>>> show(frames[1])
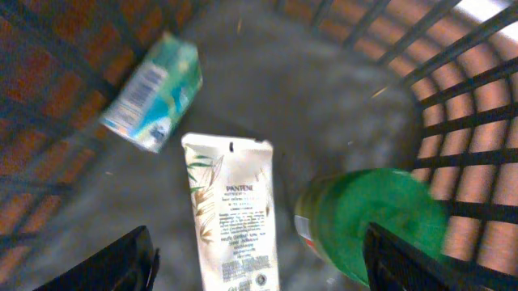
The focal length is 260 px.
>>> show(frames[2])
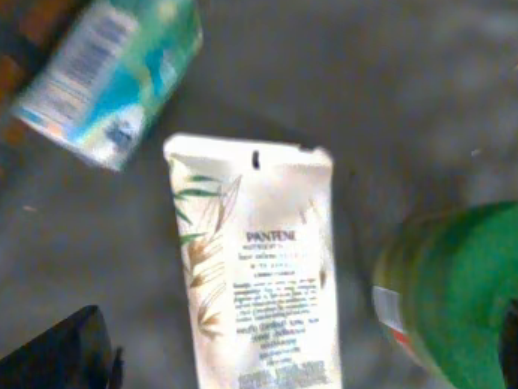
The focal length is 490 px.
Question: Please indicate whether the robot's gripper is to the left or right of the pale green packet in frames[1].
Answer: right

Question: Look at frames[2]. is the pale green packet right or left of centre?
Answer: left

